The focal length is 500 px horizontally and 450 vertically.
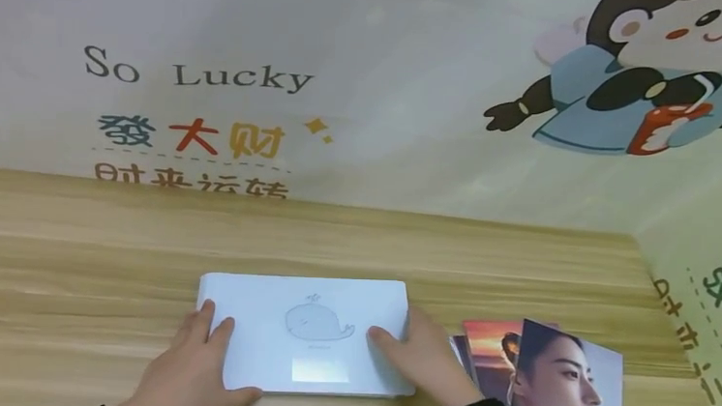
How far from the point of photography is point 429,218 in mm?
715

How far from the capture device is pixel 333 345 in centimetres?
52.4

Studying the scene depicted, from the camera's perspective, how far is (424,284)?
639mm

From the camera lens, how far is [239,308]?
1.734ft

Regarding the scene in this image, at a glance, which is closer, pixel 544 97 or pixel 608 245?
pixel 544 97

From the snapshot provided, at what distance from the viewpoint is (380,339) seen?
19.81 inches

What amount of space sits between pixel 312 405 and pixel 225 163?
0.330 m

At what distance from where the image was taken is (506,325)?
0.619 m

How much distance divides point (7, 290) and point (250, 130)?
33.2 centimetres

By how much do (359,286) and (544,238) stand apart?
0.317 metres

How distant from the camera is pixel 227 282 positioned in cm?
54.4

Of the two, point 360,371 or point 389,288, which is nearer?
point 360,371

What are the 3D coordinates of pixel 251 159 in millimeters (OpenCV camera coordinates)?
(-133, -59, 607)

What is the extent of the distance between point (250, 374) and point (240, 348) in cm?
3.1

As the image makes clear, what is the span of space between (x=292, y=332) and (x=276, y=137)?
0.247 meters

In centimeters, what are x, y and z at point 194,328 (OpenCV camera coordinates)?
(-16.3, 13.7, 47.1)

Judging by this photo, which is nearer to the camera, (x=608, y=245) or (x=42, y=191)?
(x=42, y=191)

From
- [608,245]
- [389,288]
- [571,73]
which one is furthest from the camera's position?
[608,245]

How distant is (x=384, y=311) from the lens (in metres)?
0.556

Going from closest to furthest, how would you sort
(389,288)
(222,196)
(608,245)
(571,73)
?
(571,73) < (389,288) < (222,196) < (608,245)

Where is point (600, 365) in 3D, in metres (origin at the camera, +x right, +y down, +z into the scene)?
(0.286, 0.217, 0.609)

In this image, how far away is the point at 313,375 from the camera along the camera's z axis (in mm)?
498

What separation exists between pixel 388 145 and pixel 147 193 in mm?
318
